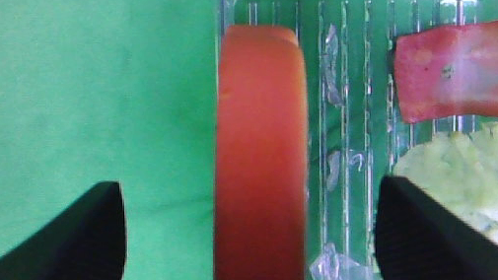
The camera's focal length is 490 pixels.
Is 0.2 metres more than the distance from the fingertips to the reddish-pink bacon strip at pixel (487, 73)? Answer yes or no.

Yes.

